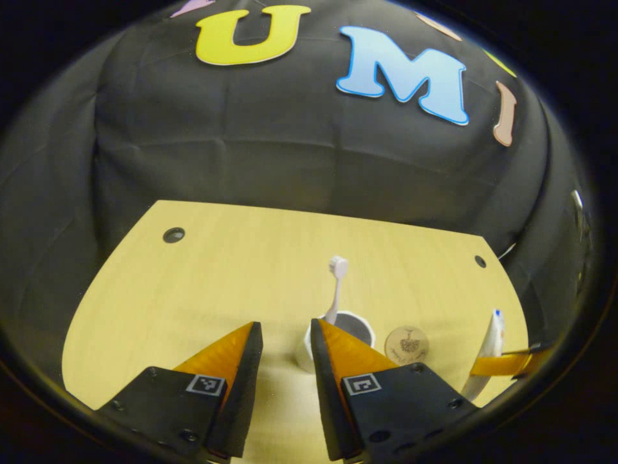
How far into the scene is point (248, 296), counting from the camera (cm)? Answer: Roughly 32.5 cm.
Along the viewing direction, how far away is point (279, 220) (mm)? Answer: It's roughly 510 mm from the lens.
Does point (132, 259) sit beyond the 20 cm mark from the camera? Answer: yes
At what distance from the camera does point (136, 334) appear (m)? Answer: Close to 0.204 m.
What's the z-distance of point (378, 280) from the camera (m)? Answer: 0.398 m, roughly.
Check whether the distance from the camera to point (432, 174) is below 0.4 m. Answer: no
